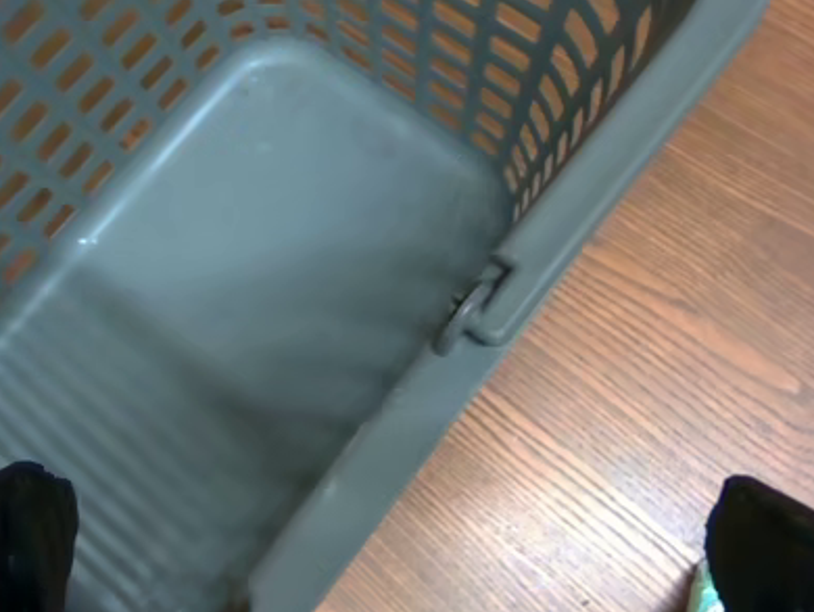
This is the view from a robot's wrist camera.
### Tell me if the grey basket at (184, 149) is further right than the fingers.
No

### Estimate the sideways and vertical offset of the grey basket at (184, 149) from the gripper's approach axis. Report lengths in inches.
The gripper should go 5.3 in to the left and 2.3 in down.

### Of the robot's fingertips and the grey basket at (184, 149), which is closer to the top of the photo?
The grey basket at (184, 149) is closer to the top edge than the robot's fingertips.

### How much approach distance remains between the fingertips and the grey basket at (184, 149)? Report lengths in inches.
14.6 in along the approach axis.

